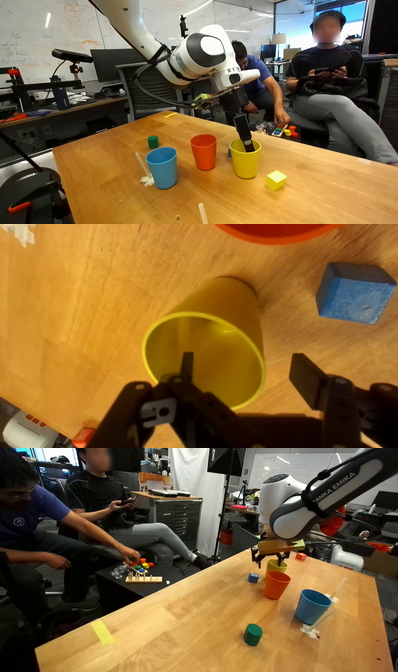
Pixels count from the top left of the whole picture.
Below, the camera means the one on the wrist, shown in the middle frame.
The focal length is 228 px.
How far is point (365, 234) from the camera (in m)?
0.146
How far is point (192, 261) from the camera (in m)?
0.189
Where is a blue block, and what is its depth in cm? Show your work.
Position in the image: (357, 298)
Opposite edges: (351, 321), (360, 264)
Span in the image = sqrt((360 - 351)^2 + (321 - 264)^2) = 58 px
Real span: about 3.8 cm
Depth = focal length * real span / span in the image = 228 * 3.8 / 58 = 14.9 cm
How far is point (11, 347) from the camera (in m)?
0.349
